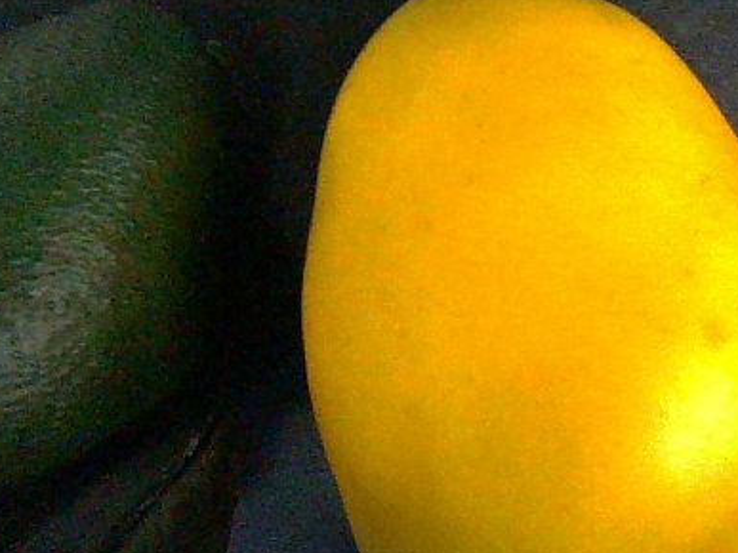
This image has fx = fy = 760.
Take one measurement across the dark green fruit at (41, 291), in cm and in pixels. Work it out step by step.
Actual size: about 6.1 cm
Edges: (41, 21), (41, 475)
Size in the image = 475 - 21 = 454 px
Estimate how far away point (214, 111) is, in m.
0.111
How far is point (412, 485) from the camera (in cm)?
7.2
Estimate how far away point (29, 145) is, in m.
0.090
